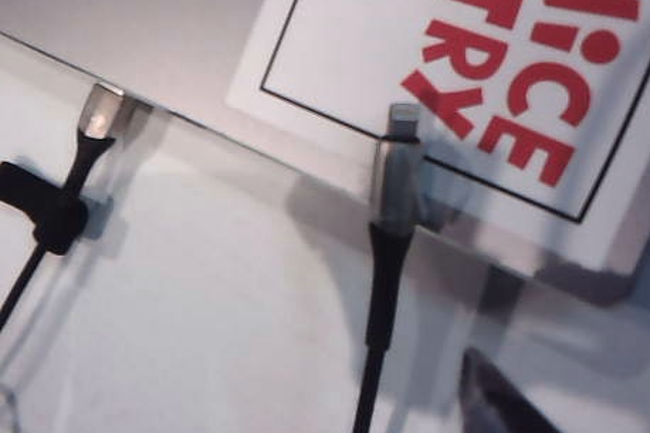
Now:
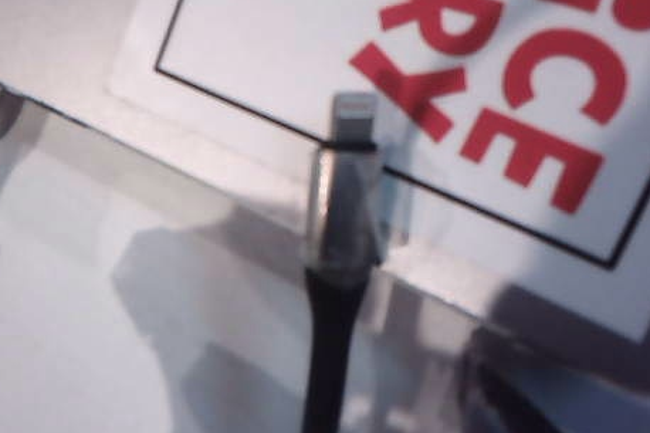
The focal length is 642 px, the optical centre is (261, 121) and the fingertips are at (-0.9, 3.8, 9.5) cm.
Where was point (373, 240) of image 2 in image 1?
[417, 204]
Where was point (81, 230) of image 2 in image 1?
[193, 212]
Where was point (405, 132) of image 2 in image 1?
[439, 132]
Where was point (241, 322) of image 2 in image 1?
[317, 278]
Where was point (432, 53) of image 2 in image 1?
[459, 78]
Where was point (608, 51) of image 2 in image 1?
[578, 78]
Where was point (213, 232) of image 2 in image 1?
[296, 210]
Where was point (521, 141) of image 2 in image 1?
[519, 138]
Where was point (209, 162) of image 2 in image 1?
[299, 154]
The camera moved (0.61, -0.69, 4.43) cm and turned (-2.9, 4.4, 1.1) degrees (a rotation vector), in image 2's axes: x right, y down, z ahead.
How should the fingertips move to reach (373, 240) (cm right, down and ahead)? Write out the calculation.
Same point in image 1: (417, 204)
Lens distortion: small
Corrected for the turn = (417, 204) rotated by (2.9, -4.4, -1.1) degrees = (366, 168)
Parallax in y = 168 - 240 = -72 px
Pixels from centre = 168 - 121 = 47 px
Depth = (focal length · move down - pixels from centre · move ahead) / parallax = (642 · (-0.69) - 47 · 4.43) / (-72) = (-442.98 - 208.21) / (-72) = -651.19 / (-72) = 9.0 cm
Right of the camera = (x - centre x) · depth / focal length = (373 - 261) · 9.0 / 642 = 1.6 cm
Down from the camera = (y - centre y) · depth / focal length = (240 - 121) · 9.0 / 642 = 1.7 cm
From the fingertips = (right, down, depth) - fingertips = (1.6, 1.7, 9.0) - (-0.9, 3.8, 9.5) = (2.5, -2.1, -0.5) cm
If I closed now, would that point be between the fingertips? no
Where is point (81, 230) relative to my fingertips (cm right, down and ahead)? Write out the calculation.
Same point in image 1: (193, 212)
Lens distortion: small
Corrected for the turn = (193, 212) rotated by (2.9, -4.4, -1.1) degrees = (145, 182)
Parallax in x = 145 - 81 = 64 px
Pixels from centre = 145 - 261 = -116 px
Depth = (focal length · move right - pixels from centre · move ahead) / parallax = (642 · 0.61 - (-116) · 4.43) / 64 = (391.62 - (-513.88)) / 64 = 905.5 / 64 = 14.1 cm
Right of the camera = (x - centre x) · depth / focal length = (81 - 261) · 14.1 / 642 = -4.0 cm
Down from the camera = (y - centre y) · depth / focal length = (230 - 121) · 14.1 / 642 = 2.4 cm
From the fingertips = (right, down, depth) - fingertips = (-4.0, 2.4, 14.1) - (-0.9, 3.8, 9.5) = (-3.1, -1.4, 4.6) cm
If I closed now, would that point be between the fingertips? no
